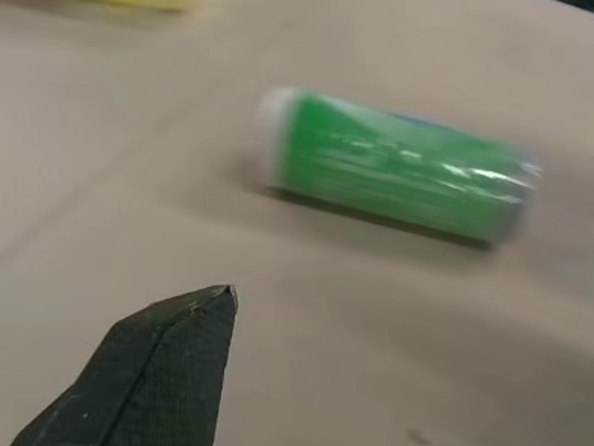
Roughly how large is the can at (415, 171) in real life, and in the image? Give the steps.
Physical size ≈ 13.3 cm
Edges: (268, 134), (526, 200)
Size in pixels = √((526 − 268)² + (200 − 134)²) = 266 px
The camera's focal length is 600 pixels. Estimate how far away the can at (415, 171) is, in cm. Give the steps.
Distance = focal length × physical size / size in pixels = 600 × 13.3 / 266 = 30.0 cm
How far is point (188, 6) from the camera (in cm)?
42.9
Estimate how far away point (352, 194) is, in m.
0.300
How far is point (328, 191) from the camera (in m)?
0.301
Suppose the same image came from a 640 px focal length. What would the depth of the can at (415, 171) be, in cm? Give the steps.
Distance = focal length × physical size / size in pixels = 640 × 13.3 / 266 = 32.0 cm
